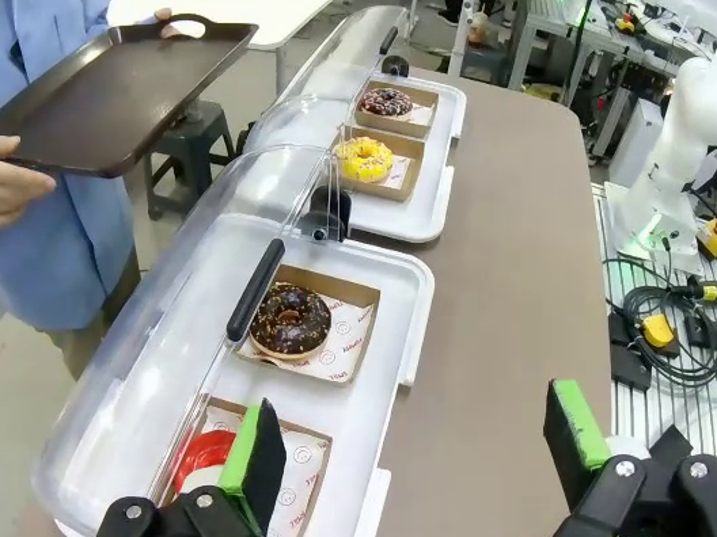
Which is nearer in depth, pixel 475,68 or pixel 633,166? Pixel 633,166, by the look of it.
What's the camera depth reading for the red donut at 208,456? I'd estimate 0.42 meters.
What distance is pixel 552,64 from the camera at? Somewhere near 2.73 meters.
Depth to pixel 456,501, please. Estimated at 0.45 meters.
I'd like the distance from the camera to pixel 651,141. 1.98 meters or so.
Depth to pixel 249,309, please. Pixel 249,309 sits about 0.34 meters away.
